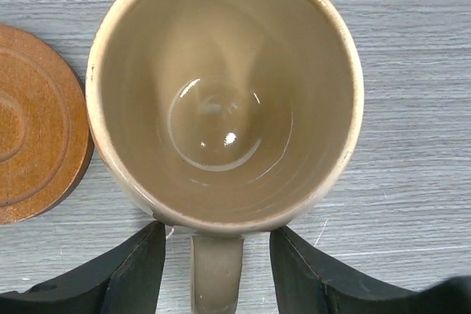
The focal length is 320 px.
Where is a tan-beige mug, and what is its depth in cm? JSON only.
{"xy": [224, 94], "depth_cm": 16.7}
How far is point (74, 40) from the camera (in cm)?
18.4
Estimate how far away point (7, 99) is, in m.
0.178
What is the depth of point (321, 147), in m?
0.122
